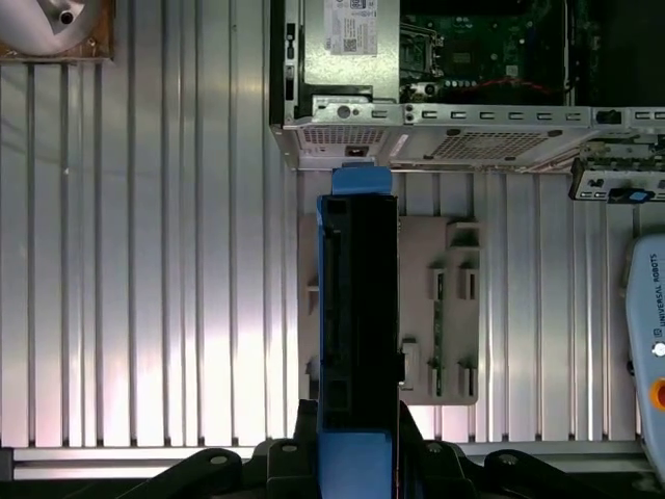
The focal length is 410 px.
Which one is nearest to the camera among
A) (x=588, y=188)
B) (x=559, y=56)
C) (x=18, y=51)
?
(x=588, y=188)

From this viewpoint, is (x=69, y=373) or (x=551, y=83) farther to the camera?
(x=69, y=373)

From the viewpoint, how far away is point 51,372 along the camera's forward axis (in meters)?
0.48

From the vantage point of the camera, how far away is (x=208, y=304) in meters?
0.48

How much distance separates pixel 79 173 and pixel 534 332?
0.57 meters

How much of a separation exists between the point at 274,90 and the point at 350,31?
0.08 m

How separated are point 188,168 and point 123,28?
0.601ft

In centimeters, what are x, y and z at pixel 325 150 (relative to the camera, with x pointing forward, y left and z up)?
(43.5, 0.7, 11.0)

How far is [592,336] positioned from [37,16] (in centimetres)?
70.7

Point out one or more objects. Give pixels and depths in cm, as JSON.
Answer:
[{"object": "grey fixture plate", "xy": [447, 313], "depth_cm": 47.2}, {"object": "disk", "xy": [360, 301], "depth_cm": 12.2}]

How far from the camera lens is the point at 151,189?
1.568 ft

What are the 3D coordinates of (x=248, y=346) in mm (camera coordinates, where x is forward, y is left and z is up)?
(480, 98, -108)

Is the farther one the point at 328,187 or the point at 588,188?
the point at 328,187

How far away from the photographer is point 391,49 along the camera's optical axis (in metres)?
0.32

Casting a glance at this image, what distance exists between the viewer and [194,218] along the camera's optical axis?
478 millimetres

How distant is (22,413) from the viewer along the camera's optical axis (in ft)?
1.57

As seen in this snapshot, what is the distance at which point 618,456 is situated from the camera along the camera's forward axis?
1.582 ft

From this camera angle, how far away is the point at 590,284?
1.581 ft
